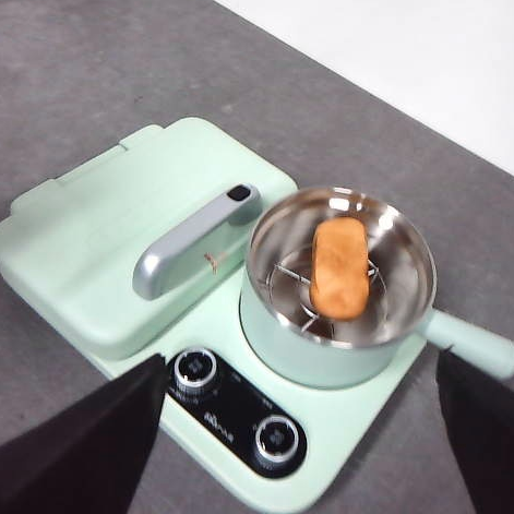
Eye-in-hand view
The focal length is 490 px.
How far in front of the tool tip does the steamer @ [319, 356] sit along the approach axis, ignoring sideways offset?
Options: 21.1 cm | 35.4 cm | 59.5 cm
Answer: 21.1 cm
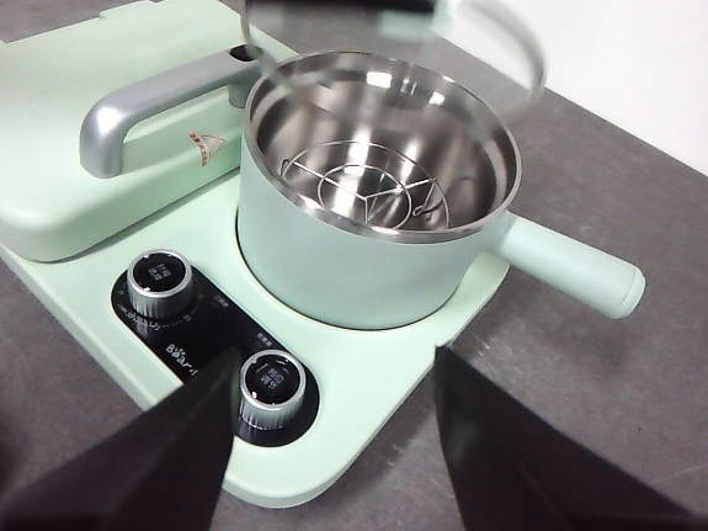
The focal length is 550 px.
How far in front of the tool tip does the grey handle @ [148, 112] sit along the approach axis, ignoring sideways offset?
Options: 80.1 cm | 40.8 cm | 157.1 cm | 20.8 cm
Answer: 20.8 cm
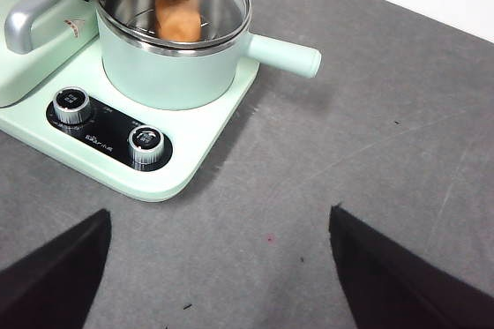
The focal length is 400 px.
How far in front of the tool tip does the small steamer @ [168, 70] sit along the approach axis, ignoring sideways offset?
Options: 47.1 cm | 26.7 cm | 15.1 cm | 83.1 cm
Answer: 26.7 cm
